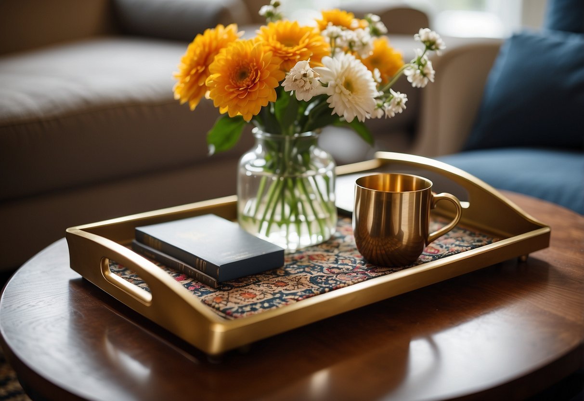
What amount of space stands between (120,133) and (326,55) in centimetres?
80

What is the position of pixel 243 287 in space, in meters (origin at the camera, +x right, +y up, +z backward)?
(-0.05, -0.10, -0.70)

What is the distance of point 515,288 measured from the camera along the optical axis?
0.74m

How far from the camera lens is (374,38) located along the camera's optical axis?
911mm

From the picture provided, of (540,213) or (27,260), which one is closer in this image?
(540,213)

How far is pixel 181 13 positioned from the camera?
2121mm

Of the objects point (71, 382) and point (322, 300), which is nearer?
point (71, 382)

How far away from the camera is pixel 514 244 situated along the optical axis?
0.80m

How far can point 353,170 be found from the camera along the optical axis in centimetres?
117

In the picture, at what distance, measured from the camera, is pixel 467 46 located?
5.98 feet

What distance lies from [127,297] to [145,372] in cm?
14

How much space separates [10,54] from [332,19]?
1659 millimetres

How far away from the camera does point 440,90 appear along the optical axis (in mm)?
1783

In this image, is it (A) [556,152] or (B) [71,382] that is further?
(A) [556,152]

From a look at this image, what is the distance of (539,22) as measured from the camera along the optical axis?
3141mm

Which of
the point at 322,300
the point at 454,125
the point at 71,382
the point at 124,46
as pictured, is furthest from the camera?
the point at 124,46

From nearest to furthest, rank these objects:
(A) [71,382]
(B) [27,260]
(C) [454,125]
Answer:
(A) [71,382] < (B) [27,260] < (C) [454,125]

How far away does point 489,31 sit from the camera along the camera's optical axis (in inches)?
133

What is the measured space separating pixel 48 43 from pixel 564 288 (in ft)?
6.86

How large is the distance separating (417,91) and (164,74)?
0.82m

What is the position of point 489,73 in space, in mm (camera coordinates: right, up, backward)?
(598, 383, -1868)

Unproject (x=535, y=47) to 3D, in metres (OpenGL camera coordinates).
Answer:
(0.64, 0.40, -1.62)

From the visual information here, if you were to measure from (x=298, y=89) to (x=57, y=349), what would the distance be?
0.37 metres
